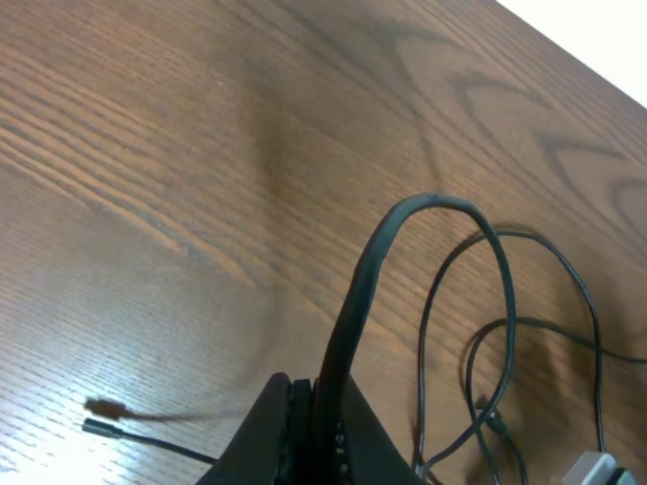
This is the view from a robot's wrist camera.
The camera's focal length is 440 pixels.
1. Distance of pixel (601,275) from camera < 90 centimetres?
Yes.
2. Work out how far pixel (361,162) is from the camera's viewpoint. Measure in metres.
0.381 metres.
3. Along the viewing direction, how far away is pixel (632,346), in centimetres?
45.7 centimetres.
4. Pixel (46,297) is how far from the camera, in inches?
12.0 inches.
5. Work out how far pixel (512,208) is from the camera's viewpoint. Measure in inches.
16.7 inches.
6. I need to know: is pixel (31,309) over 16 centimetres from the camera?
Yes.
